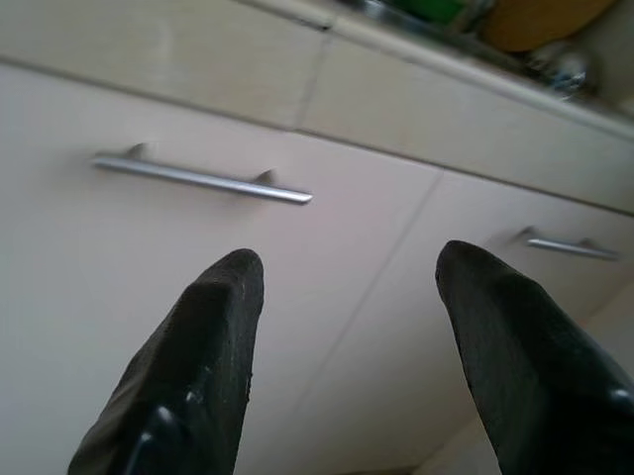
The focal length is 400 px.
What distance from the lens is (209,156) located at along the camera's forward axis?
1.010ft

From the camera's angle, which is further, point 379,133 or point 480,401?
point 379,133

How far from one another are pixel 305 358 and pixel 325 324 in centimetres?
6.9

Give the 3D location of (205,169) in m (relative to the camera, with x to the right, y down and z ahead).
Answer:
(-0.088, -0.050, 0.314)

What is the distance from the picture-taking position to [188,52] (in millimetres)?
254

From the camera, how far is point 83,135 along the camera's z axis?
10.96 inches

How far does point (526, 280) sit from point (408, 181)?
303 mm

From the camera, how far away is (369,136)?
0.325 m

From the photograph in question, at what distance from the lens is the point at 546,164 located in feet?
1.281

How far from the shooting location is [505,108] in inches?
13.24

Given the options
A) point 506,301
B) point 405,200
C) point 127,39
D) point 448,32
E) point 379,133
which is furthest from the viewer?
point 448,32

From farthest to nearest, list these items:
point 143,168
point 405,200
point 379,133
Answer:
point 405,200 → point 379,133 → point 143,168

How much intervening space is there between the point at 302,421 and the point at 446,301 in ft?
1.951

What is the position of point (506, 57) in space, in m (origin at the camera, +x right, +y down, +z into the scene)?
(0.343, -0.317, 0.720)

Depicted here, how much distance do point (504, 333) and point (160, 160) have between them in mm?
287

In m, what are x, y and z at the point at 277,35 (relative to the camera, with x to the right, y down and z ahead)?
(-0.026, -0.128, 0.259)

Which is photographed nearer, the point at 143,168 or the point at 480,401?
the point at 480,401

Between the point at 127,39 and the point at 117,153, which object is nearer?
the point at 127,39

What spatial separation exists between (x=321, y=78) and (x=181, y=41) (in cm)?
9.5

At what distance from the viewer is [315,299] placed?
44.9 centimetres

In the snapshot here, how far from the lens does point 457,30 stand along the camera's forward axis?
842mm

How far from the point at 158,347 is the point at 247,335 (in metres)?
0.023

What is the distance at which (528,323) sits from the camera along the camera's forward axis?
2.53 inches
